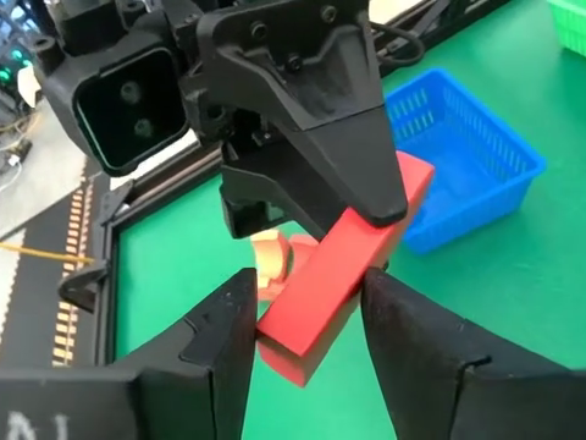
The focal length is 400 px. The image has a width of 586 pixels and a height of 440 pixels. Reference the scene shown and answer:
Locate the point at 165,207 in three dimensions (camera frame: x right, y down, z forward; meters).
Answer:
(-0.172, -0.017, 0.523)

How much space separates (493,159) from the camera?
12.69 inches

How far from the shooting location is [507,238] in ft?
1.014

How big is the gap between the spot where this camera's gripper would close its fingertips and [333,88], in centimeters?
6.3

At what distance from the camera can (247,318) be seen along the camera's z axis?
0.271 feet

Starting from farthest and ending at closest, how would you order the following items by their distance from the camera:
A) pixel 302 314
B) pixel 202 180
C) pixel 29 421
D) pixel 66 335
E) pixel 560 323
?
pixel 66 335
pixel 202 180
pixel 560 323
pixel 302 314
pixel 29 421

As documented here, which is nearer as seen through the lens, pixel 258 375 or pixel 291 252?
pixel 258 375

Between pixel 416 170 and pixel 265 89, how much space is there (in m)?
0.053

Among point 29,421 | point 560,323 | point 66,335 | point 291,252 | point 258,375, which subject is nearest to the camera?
point 29,421

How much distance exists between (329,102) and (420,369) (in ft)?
0.262

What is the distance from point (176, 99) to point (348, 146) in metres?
0.074

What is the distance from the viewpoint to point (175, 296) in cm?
42.6

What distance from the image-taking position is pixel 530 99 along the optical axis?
0.369m

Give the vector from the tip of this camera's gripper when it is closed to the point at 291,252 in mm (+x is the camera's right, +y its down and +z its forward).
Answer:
(-7, 11, 268)

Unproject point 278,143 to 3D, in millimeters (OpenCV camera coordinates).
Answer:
(-6, -32, 164)

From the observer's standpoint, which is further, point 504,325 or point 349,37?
point 504,325

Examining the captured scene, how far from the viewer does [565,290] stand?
0.896 ft

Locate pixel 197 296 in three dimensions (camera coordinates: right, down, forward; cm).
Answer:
(-10.2, 8.1, 41.3)

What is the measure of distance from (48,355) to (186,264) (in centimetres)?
168.3

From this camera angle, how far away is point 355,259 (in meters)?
0.107

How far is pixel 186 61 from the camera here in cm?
14.5

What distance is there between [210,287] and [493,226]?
27.0cm

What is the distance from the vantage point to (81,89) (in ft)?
0.407

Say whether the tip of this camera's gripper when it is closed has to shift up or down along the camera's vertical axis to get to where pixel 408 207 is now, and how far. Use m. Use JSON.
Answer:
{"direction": "up", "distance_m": 0.024}

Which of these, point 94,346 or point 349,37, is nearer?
point 349,37

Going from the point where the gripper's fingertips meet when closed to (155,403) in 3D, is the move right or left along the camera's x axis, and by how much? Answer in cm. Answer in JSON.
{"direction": "left", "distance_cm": 1.8}

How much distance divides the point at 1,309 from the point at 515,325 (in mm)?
2543
